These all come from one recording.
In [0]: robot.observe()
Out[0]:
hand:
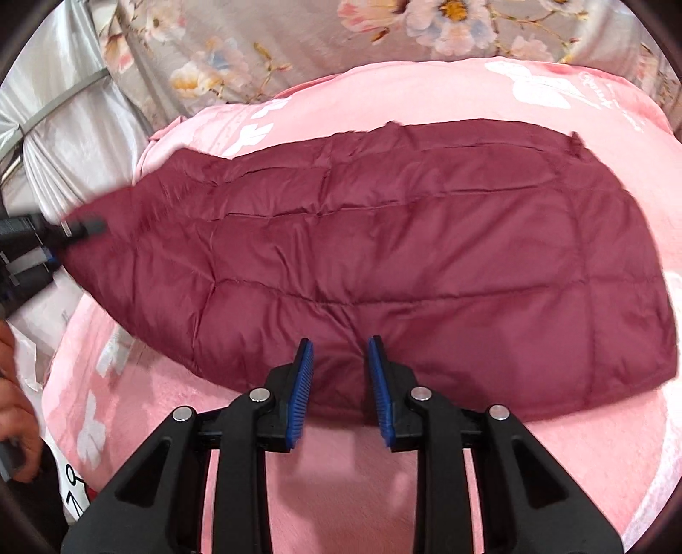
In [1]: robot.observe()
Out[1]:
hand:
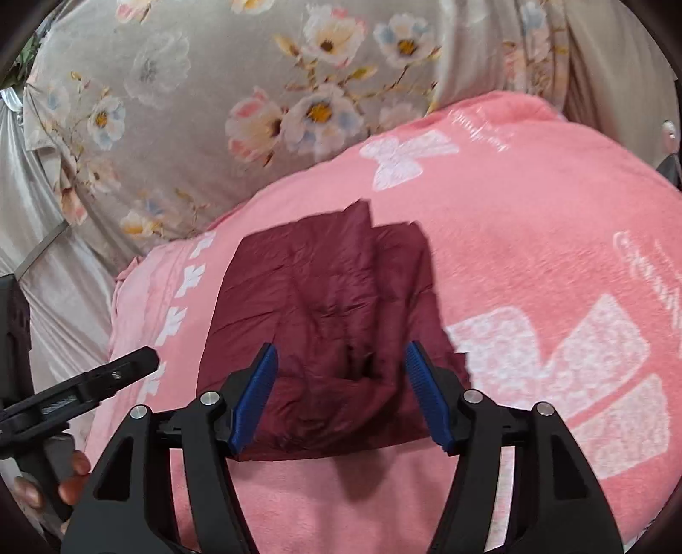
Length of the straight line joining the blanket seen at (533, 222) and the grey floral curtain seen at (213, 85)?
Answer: It comes to 70.1 cm.
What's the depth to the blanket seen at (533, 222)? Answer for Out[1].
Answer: I'd estimate 27.4 cm.
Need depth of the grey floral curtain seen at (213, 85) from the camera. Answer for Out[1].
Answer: Somewhere near 44.9 cm.
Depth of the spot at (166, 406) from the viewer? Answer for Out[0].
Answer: Somewhere near 16.5 cm.
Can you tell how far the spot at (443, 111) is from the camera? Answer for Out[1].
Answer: The camera is 58.6 cm from the spot at (443, 111).
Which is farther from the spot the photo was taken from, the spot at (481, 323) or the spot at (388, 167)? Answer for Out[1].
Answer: The farther one is the spot at (388, 167).
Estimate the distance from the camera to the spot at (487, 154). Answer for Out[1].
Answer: Around 42.2 cm.
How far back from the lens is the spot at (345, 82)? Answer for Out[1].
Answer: The depth is 53.3 cm.
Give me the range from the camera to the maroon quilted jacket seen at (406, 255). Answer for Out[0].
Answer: The camera is 14.0 cm from the maroon quilted jacket seen at (406, 255).
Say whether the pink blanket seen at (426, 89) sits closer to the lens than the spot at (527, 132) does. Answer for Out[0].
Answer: no
